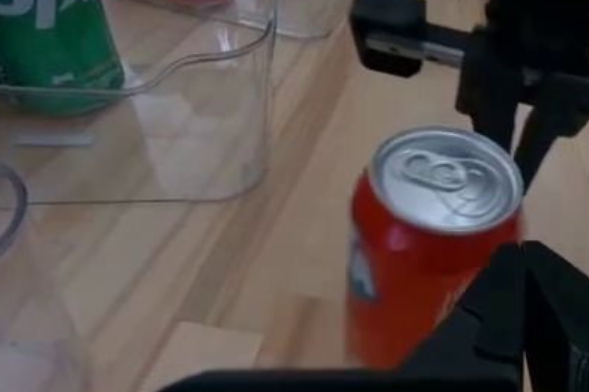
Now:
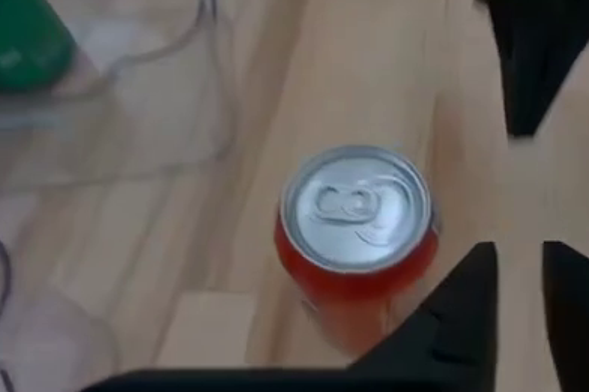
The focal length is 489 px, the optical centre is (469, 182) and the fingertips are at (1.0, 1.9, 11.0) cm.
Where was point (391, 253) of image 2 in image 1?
[474, 223]
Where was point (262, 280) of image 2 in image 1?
[270, 318]
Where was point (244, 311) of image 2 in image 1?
[247, 348]
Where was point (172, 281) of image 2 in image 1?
[171, 310]
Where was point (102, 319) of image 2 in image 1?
[85, 340]
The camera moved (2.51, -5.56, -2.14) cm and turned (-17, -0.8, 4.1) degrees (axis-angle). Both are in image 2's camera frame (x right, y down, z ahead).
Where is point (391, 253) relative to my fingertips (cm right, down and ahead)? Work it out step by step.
In image 1: (474, 223)
Lens distortion: small
Corrected for the turn = (474, 223) rotated by (17, 0.8, -4.1) degrees = (479, 76)
Shift in y = 76 - 253 = -177 px
Pixels from centre = 76 - 182 = -106 px
Depth = (focal length * move down - pixels from centre * move ahead) / shift = (489 * (-5.56) - (-106) * (-2.14)) / (-177) = (-2718.84 - 226.84) / (-177) = -2945.68 / (-177) = 16.6 cm
Right of the camera = (x - centre x) * depth / focal length = (391 - 469) * 16.6 / 489 = -2.6 cm
Down from the camera = (y - centre y) * depth / focal length = (253 - 182) * 16.6 / 489 = 2.4 cm
Offset = (right, down, depth) - fingertips = (-2.6, 2.4, 16.6) - (1.0, 1.9, 11.0) = (-3.6, 0.5, 5.6) cm
Between the fingers? no
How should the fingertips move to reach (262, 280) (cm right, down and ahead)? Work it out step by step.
In image 1: (270, 318)
Lens distortion: small
Corrected for the turn = (270, 318) rotated by (17, 0.8, -4.1) degrees = (290, 182)
Shift in y = 182 - 280 = -98 px
Pixels from centre = 182 - 182 = 0 px
Depth = (focal length * move down - pixels from centre * move ahead) / shift = (489 * (-5.56) - 0 * (-2.14)) / (-98) = (-2718.84 - 0) / (-98) = -2718.84 / (-98) = 27.7 cm
Right of the camera = (x - centre x) * depth / focal length = (262 - 469) * 27.7 / 489 = -11.7 cm
Down from the camera = (y - centre y) * depth / focal length = (280 - 182) * 27.7 / 489 = 5.6 cm
Offset = (right, down, depth) - fingertips = (-11.7, 5.6, 27.7) - (1.0, 1.9, 11.0) = (-12.7, 3.7, 16.7) cm
Between the fingers? no
